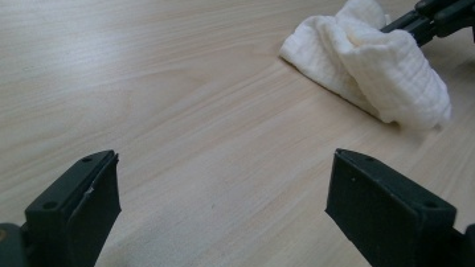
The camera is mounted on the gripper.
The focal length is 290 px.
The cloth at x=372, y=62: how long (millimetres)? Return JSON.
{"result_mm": 133}
